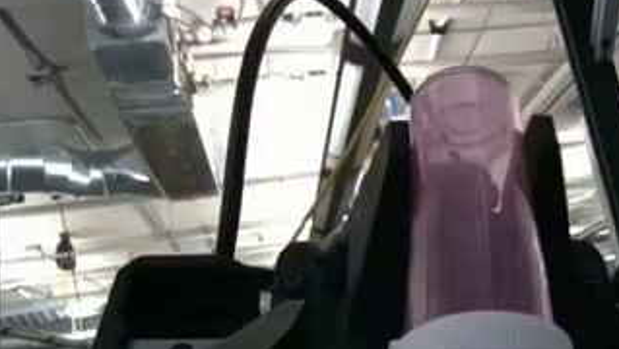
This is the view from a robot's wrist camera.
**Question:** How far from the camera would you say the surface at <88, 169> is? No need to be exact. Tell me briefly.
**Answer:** Close to 3.6 meters.

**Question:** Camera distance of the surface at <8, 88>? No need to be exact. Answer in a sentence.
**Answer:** The camera is 3.2 meters from the surface at <8, 88>.

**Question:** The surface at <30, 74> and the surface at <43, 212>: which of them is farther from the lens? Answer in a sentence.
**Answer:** It's the surface at <43, 212>.

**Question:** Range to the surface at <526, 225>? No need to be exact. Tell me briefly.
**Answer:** 0.1 meters.

